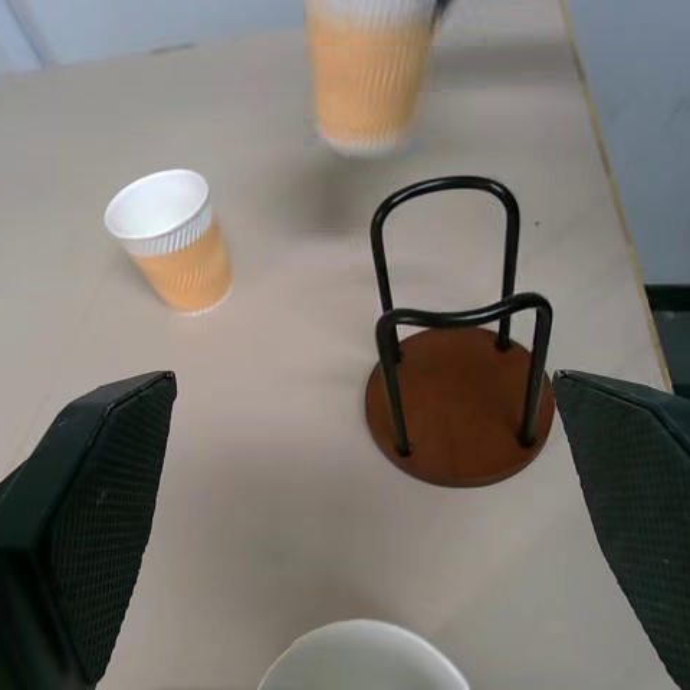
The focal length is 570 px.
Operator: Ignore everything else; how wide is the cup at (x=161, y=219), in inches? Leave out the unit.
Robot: 2.4
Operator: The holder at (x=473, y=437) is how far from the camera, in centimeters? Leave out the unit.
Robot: 30.0
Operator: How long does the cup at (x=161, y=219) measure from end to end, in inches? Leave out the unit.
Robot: 3.9
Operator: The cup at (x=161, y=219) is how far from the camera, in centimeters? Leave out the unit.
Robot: 39.1
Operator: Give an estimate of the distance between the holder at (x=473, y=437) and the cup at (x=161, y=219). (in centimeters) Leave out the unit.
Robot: 24.9
